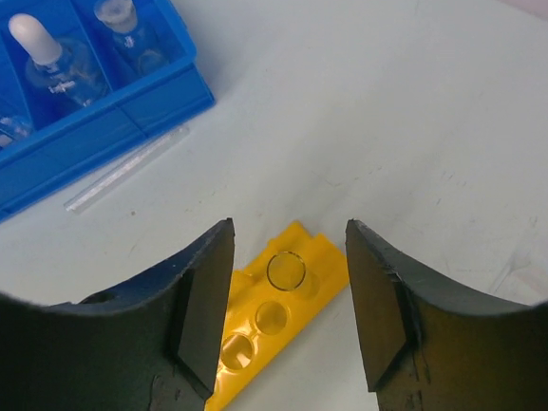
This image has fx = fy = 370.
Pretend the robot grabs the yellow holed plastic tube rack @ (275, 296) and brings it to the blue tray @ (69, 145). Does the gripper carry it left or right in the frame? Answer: left
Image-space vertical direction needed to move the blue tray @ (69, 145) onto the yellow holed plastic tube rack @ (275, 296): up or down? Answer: down
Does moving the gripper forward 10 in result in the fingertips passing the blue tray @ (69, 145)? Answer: yes
